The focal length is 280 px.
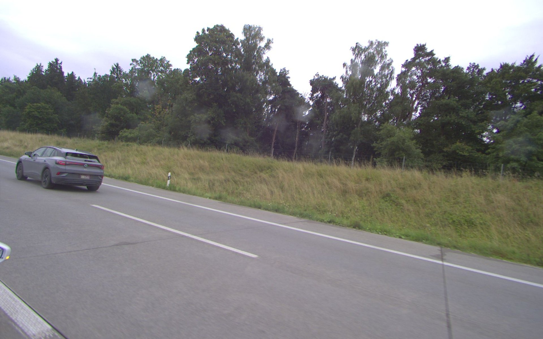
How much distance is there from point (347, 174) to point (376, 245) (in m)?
10.8

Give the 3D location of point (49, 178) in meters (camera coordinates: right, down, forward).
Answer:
(-8.34, 0.05, 10.44)

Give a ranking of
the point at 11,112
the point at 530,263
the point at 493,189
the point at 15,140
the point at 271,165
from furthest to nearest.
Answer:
the point at 11,112 > the point at 15,140 > the point at 271,165 > the point at 493,189 > the point at 530,263

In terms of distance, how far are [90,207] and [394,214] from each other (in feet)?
44.1

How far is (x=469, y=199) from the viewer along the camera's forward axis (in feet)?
48.0

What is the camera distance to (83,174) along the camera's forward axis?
31.3 ft

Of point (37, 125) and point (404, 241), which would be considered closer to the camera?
point (404, 241)

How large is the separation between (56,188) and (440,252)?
46.6ft

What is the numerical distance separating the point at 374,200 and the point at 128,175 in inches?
706

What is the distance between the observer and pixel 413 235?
1101 centimetres

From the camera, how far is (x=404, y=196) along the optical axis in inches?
632

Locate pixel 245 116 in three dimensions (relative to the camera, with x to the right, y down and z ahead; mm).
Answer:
(-4327, -9170, 43942)

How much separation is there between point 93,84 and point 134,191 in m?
70.4

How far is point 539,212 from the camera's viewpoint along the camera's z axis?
13.1m

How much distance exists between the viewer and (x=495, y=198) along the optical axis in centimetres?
1425

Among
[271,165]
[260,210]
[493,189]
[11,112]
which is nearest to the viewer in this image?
[260,210]

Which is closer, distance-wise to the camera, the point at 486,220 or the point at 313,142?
the point at 486,220

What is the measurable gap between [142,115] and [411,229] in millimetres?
50141

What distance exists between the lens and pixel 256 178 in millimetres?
20457

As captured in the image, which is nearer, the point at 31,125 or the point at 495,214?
the point at 495,214

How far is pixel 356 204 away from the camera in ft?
51.9

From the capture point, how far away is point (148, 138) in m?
41.3

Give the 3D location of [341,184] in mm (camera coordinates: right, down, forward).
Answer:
(4481, 431, 18259)
